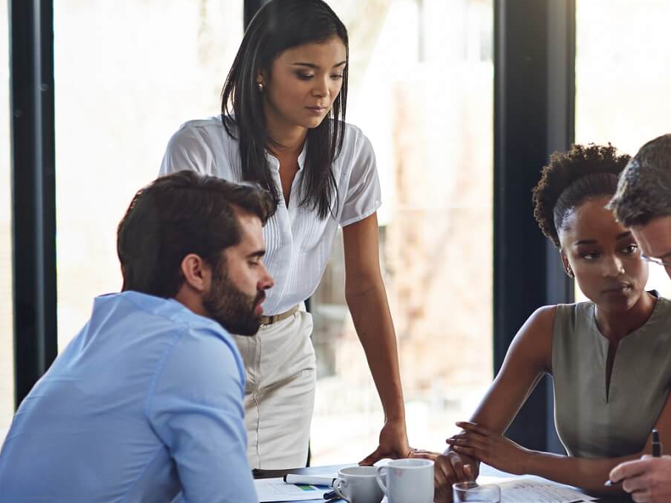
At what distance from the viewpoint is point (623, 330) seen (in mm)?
2375

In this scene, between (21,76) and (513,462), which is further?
(21,76)

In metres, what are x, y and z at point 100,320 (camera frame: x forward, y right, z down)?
(1.81, -0.35, 0.10)

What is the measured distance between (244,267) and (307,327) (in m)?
0.90

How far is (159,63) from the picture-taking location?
11.9 feet

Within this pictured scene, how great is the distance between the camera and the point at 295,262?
272 centimetres

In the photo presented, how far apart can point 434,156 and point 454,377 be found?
72cm

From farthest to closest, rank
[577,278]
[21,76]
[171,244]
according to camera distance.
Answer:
[21,76] > [577,278] > [171,244]

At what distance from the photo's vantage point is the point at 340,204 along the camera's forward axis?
2802 mm

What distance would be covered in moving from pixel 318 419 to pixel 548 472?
1677mm

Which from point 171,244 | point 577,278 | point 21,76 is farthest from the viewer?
point 21,76

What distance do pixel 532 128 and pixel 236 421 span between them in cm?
228

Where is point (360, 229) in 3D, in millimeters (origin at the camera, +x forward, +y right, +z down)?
(2849, 59, -53)

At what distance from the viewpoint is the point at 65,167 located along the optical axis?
3.57 metres

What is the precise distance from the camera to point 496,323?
388cm

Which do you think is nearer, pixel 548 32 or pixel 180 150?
pixel 180 150

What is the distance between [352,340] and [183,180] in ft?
6.19

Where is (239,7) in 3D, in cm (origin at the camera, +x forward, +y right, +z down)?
(363, -29, -74)

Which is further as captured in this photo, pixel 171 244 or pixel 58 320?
pixel 58 320

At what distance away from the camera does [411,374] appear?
12.6ft

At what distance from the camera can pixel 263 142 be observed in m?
2.65

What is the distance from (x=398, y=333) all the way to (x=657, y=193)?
195cm

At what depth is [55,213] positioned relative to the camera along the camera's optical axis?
3559mm
